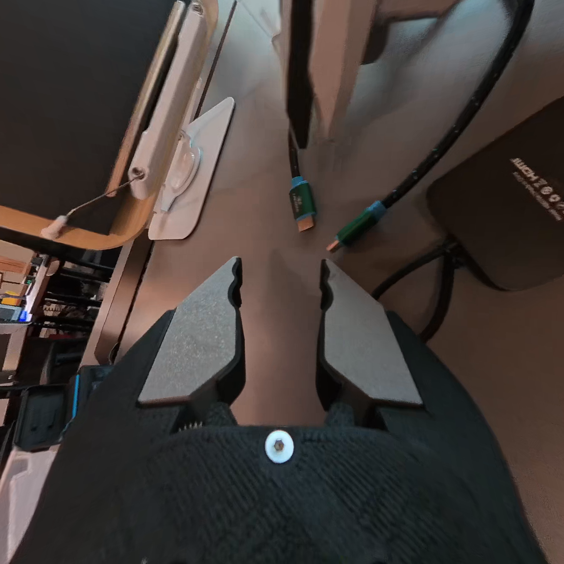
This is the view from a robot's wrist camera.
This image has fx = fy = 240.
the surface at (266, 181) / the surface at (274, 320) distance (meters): 0.15
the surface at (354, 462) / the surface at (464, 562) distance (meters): 0.02
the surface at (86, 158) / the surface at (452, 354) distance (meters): 0.31
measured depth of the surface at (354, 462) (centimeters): 5
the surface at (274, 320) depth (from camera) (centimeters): 19
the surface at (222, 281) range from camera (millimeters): 109
